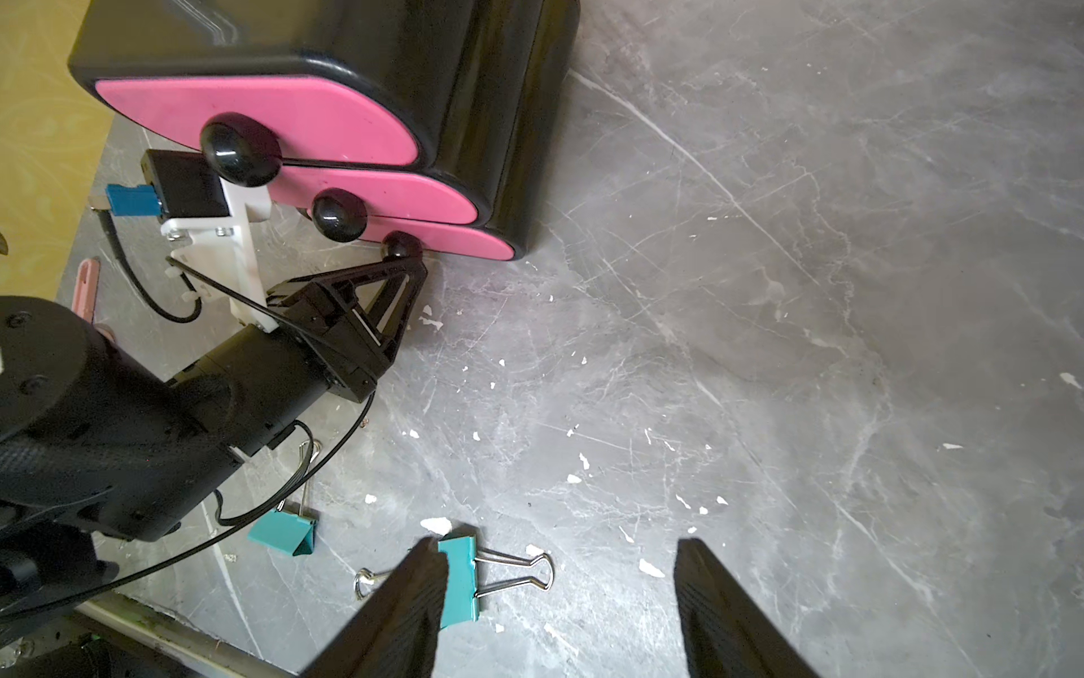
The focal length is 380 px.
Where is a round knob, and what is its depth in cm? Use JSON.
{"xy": [239, 144], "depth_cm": 17.4}
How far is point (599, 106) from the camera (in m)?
0.314
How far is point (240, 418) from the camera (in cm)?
20.2
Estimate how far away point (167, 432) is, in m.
0.175
